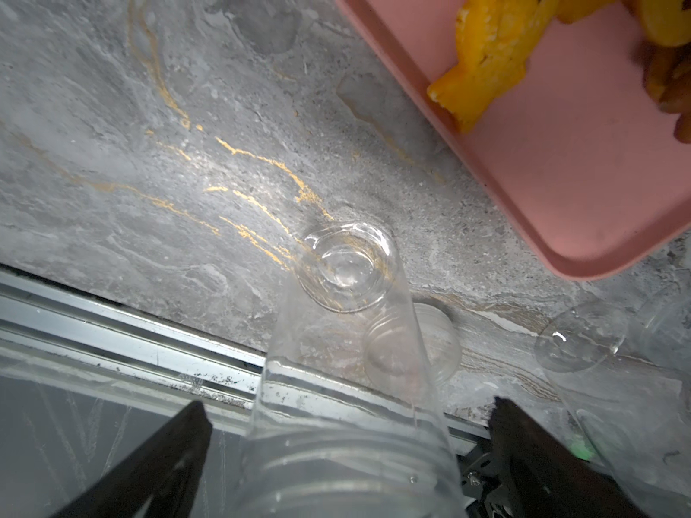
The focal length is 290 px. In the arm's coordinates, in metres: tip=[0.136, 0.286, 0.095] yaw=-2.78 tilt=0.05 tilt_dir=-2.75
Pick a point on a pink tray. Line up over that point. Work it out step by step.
Pink tray: pixel (571, 152)
Going straight down, the gripper lands at: (348, 271)
Error right in the picture ≈ 0.111 m
Error up in the picture ≈ 0.066 m
Picture right, in the arm's axes = (cos(yaw), sin(yaw)) = (cos(-2.78), sin(-2.78)) = (-0.935, -0.354)
Picture up, in the arm's axes = (-sin(yaw), cos(yaw)) = (0.354, -0.935)
Move = error right × picture right + error up × picture up = 0.111 × (-0.935, -0.354) + 0.066 × (0.354, -0.935) = (-0.080, -0.101) m
Target = tip + move = (0.136, 0.286) + (-0.080, -0.101) = (0.056, 0.185) m
Distance to move = √((-0.080)² + (-0.101)²) = 0.129 m
Lined up already (within 0.02 m)? 0.129 ≥ 0.02, so no
